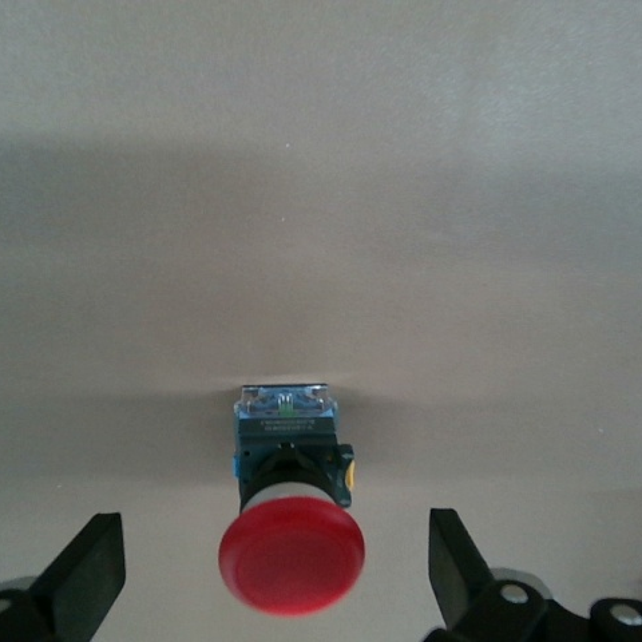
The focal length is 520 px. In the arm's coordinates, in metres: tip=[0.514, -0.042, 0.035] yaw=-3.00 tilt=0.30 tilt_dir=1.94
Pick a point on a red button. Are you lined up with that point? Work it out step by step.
Red button: at (290, 562)
Where the gripper would land: (279, 522)
Offset right in the picture ~ 0.003 m
Offset up in the picture ~ 0.015 m (as if seen from straight overhead; perspective puts the point's pixel below the landing spot)
Picture right, in the arm's axes = (cos(yaw), sin(yaw)) = (cos(-3.00), sin(-3.00)) = (-0.990, -0.141)
Picture up, in the arm's axes = (-sin(yaw), cos(yaw)) = (0.141, -0.990)
Move = offset right * picture right + offset up * picture up = 0.003 * (-0.990, -0.141) + 0.015 * (0.141, -0.990) = (-0.001, -0.015) m
New position = tip + move = (0.514, -0.042) + (-0.001, -0.015) = (0.513, -0.057) m
Distance to move = sqrt((-0.001)**2 + (-0.015)**2) = 0.015 m
Lined up (within 0.02 m)? 0.015 < 0.02, so yes
